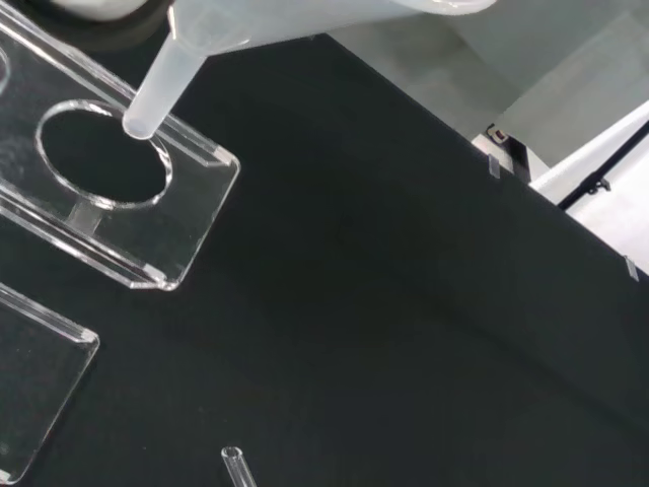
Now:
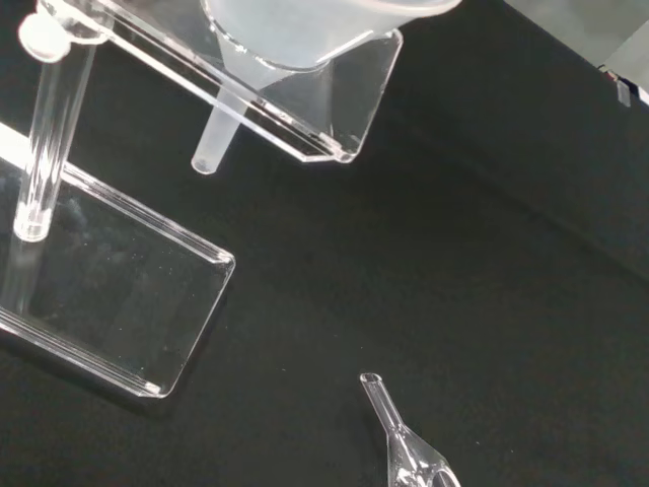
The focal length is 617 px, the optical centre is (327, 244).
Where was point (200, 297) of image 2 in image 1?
[59, 378]
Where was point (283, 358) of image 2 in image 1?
[143, 438]
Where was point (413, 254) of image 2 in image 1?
[284, 325]
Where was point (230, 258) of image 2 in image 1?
[94, 337]
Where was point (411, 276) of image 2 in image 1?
[281, 348]
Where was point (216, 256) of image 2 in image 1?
[79, 335]
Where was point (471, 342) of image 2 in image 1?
[335, 411]
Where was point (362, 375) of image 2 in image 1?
[223, 450]
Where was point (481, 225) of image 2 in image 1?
[352, 295]
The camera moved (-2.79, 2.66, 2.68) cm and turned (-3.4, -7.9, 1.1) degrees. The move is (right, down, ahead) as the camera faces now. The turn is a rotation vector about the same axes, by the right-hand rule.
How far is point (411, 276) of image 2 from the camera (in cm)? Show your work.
In image 1: (281, 348)
Lens distortion: small
Corrected for the turn = (281, 348) rotated by (3.4, 7.9, -1.1) degrees = (368, 311)
Parallax in x = 368 - 411 = -43 px
Pixels from centre = 368 - 327 = 41 px
Depth = (focal length × move right - pixels from centre × move ahead) / parallax = (617 × (-2.79) - 41 × 2.68) / (-43) = (-1721.43 - 109.88) / (-43) = -1831.31 / (-43) = 42.6 cm
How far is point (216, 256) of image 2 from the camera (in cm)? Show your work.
In image 1: (79, 335)
Lens distortion: small
Corrected for the turn = (79, 335) rotated by (3.4, 7.9, -1.1) degrees = (176, 298)
Parallax in y = 298 - 256 = 42 px
Pixels from centre = 298 - 244 = 54 px
Depth = (focal length × move down - pixels from centre × move ahead) / parallax = (617 × 2.66 - 54 × 2.68) / 42 = (1641.22 - 144.72) / 42 = 1496.5 / 42 = 35.6 cm
